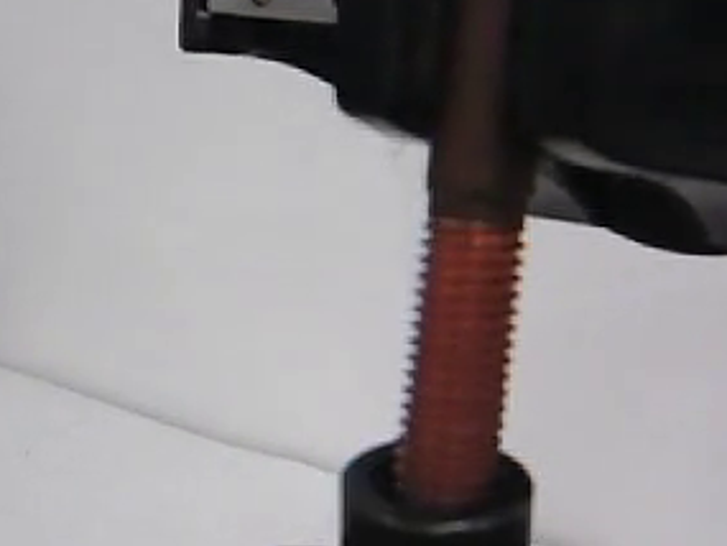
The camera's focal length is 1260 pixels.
Relative to the camera, the spot at (x=159, y=511) sits at a depth of 71.1 cm.
Comparing the bolt at (x=465, y=338) with the spot at (x=327, y=373), the nearer to the camera is the bolt at (x=465, y=338).
Compared with the spot at (x=575, y=70), the spot at (x=554, y=429) is farther from the lens by 54.2 cm.
